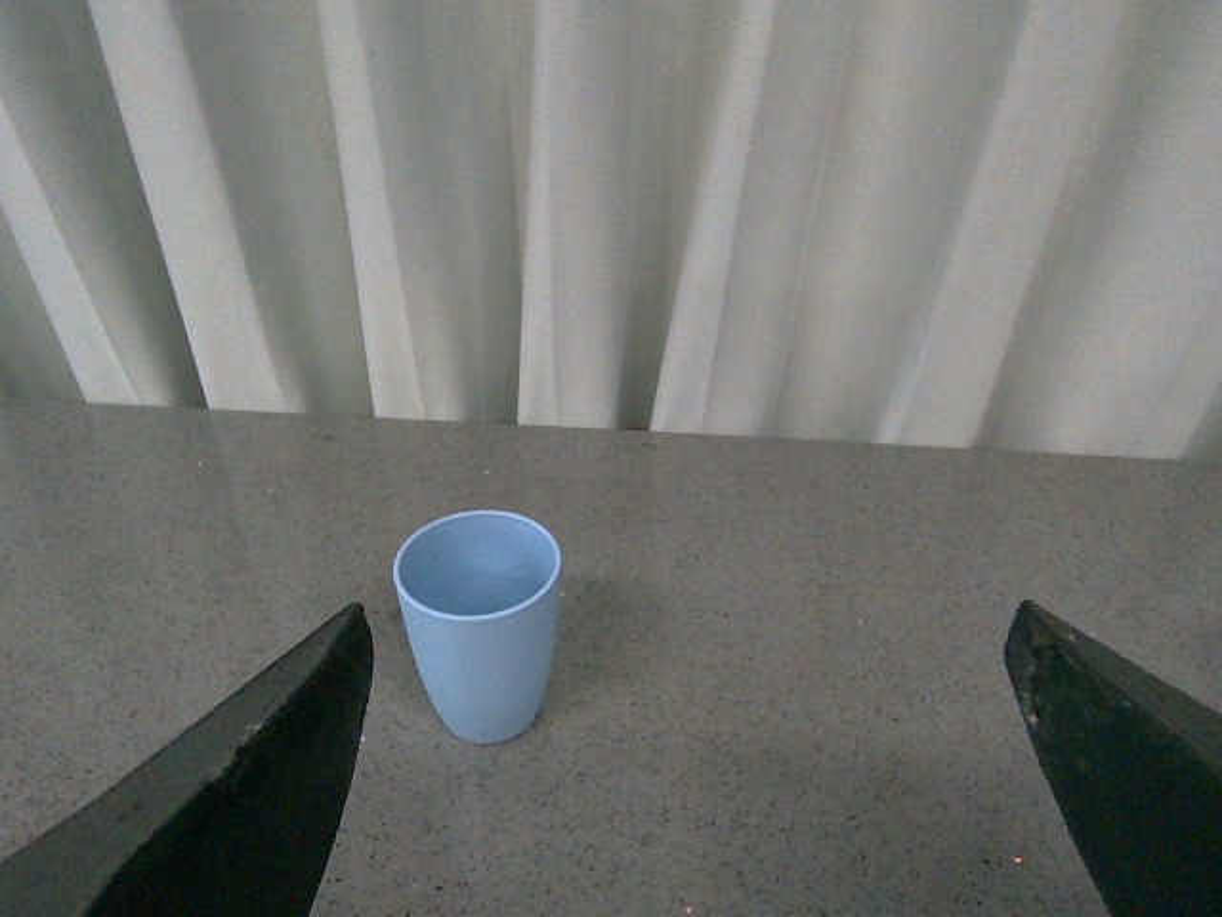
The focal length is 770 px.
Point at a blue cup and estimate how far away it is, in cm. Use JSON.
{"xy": [480, 619], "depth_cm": 33.0}
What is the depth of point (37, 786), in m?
0.37
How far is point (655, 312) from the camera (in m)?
0.64
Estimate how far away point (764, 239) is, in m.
0.58
